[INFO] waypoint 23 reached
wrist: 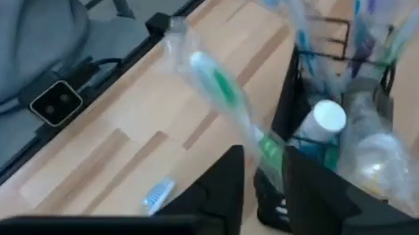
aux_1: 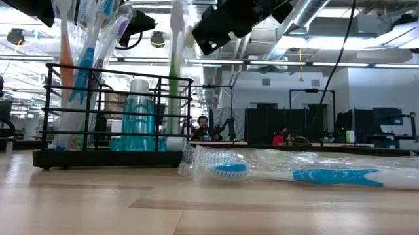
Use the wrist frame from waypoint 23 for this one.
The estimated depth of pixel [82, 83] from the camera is 351 mm.
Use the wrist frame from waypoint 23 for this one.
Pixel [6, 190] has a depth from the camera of 327 mm.
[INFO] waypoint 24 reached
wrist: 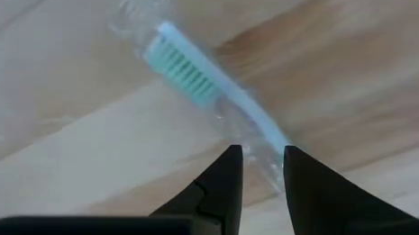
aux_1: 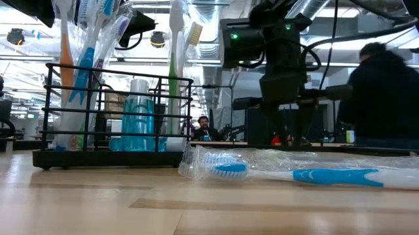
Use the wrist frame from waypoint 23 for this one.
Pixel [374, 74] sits 202 mm from the camera.
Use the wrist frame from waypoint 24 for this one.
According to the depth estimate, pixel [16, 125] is 139 mm from the camera.
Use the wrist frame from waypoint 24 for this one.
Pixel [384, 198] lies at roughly 135 mm from the camera.
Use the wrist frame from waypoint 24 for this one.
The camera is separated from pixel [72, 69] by 120 mm.
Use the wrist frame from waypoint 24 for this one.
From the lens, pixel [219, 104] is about 119 mm away.
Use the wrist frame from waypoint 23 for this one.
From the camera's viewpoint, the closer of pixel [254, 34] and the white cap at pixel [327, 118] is the white cap at pixel [327, 118].
